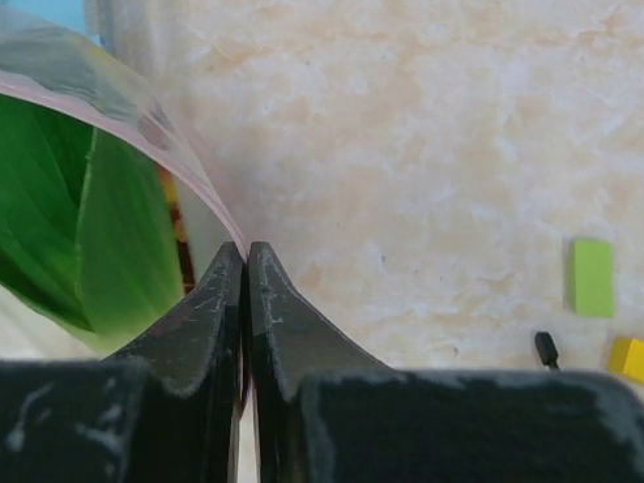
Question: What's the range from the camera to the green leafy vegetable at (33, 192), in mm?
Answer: The camera is 184 millimetres from the green leafy vegetable at (33, 192).

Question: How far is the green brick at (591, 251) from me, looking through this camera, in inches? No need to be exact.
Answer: The camera is 16 inches from the green brick at (591, 251).

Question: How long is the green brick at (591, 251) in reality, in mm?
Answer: Best guess, 55 millimetres.

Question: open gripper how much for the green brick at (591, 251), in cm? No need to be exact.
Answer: Around 3 centimetres, I'd say.

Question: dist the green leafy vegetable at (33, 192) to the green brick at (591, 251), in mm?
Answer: Best guess: 389 millimetres.

